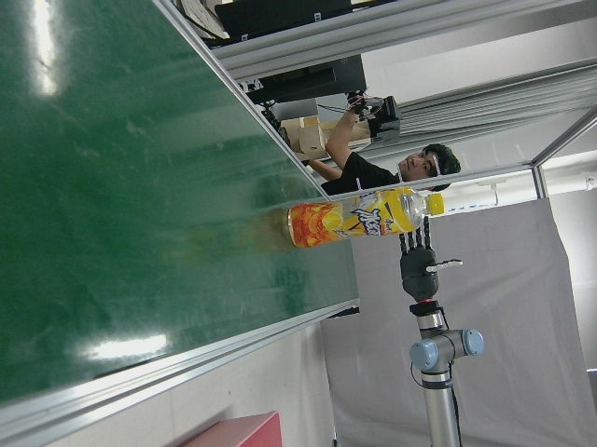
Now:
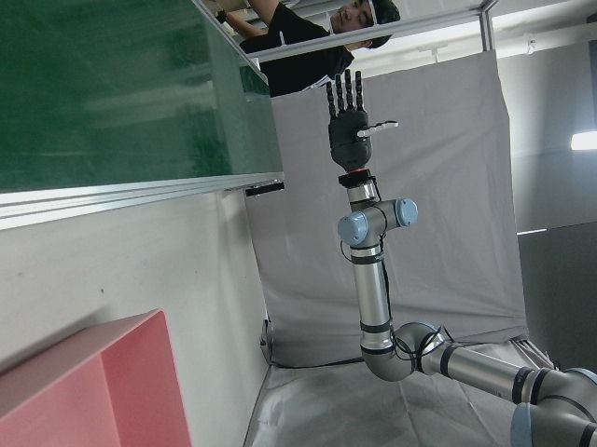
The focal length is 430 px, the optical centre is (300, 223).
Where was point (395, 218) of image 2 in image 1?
[463, 347]
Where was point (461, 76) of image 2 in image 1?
[518, 220]
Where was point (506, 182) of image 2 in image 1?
[570, 317]
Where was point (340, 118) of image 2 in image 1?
[411, 255]
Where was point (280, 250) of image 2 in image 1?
[351, 369]
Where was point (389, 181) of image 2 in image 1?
[456, 311]
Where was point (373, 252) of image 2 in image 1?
[443, 378]
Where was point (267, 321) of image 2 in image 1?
[335, 441]
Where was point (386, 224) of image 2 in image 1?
[454, 352]
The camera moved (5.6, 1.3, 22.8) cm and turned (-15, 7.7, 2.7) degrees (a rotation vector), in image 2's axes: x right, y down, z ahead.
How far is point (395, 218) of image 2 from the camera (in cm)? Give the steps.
Same point in image 1: (463, 347)
Lens distortion: small
With the camera's turn undone = (463, 347) rotated by (15, -7.7, -2.7) degrees = (398, 223)
Shift in y = 223 - 218 = 5 px, too small to triangulate
Estimated depth ~ 105.0 cm
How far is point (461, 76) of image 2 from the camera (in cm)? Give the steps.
Same point in image 1: (518, 220)
Lens distortion: small
With the camera's turn undone = (518, 220) rotated by (15, -7.7, -2.7) degrees = (453, 99)
Shift in y = 99 - 76 = 23 px
Pixels from centre = 99 - 223 = -124 px
Depth = (focal length * move down - pixels from centre * move ahead) / shift = (430 * 1.3 - (-124) * 22.8) / 23 = (559 - (-2827.2)) / 23 = 3386.2 / 23 = 147.2 cm
